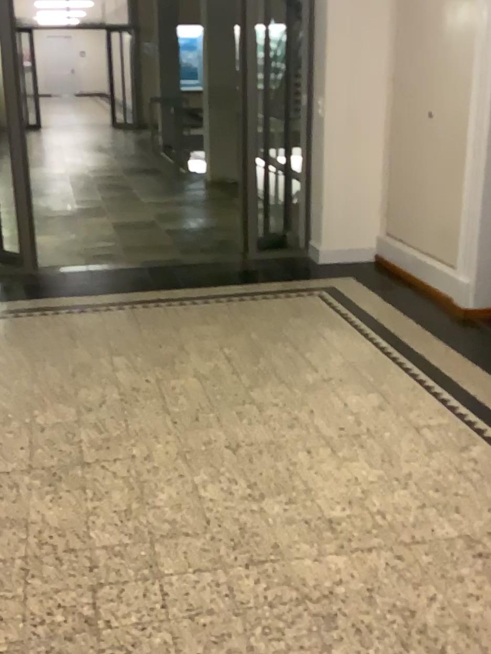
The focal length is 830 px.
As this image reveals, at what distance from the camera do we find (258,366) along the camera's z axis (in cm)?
422

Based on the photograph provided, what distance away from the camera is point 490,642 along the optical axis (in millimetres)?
2267

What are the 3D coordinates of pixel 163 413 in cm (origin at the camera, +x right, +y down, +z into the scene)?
(-36, 39, 368)

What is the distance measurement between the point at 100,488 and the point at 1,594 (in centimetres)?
66

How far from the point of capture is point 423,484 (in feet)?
10.1

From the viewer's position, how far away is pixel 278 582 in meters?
2.51

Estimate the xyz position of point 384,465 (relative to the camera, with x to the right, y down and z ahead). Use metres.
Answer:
(0.54, 0.53, 3.23)

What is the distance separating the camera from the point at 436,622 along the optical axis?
2.34 meters

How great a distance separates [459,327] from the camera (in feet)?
15.5

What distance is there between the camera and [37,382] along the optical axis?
402 cm

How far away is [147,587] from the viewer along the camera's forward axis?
2.49 meters

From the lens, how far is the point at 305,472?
3.18 m

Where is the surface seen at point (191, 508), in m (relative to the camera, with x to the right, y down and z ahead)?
(-0.19, 0.64, 2.93)
